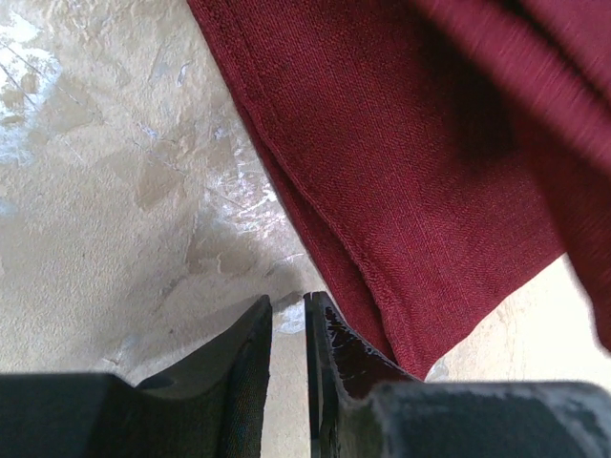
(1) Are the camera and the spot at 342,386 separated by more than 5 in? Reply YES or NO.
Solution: NO
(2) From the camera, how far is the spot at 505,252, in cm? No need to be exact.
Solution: ~19 cm
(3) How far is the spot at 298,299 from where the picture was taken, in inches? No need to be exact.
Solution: ~6 in
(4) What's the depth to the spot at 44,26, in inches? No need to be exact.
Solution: ~4 in
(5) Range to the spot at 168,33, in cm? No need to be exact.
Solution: ~11 cm
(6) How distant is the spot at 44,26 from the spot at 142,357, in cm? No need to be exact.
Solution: ~10 cm
